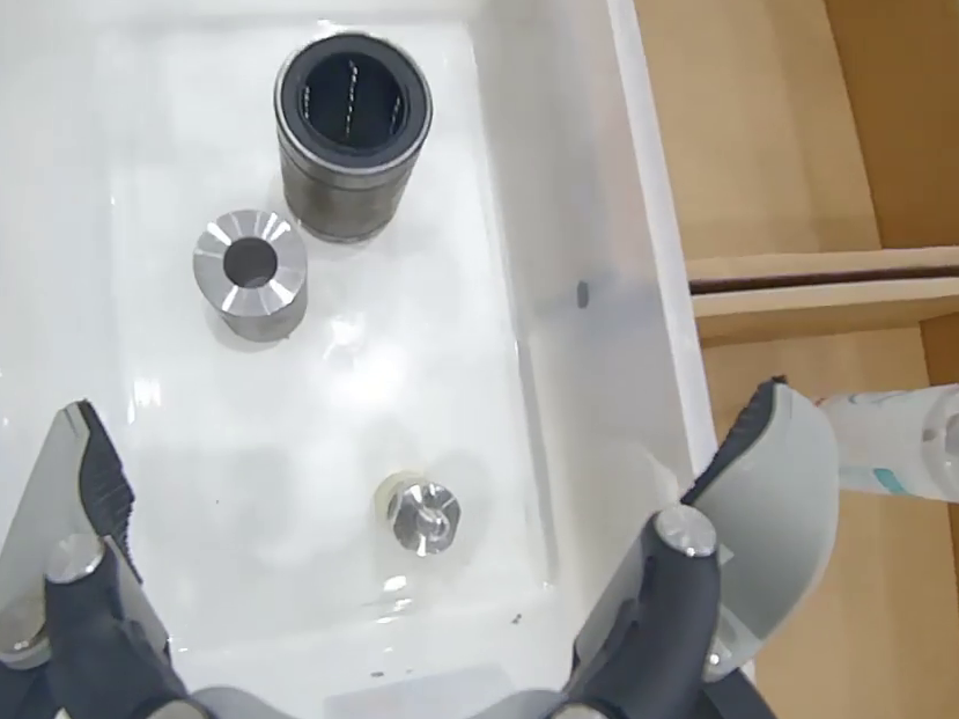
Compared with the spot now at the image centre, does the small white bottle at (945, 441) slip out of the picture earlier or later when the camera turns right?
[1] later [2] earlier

1

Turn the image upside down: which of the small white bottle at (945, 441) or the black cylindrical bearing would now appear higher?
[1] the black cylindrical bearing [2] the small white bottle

2

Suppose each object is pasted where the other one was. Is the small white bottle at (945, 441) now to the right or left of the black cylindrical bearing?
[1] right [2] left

2

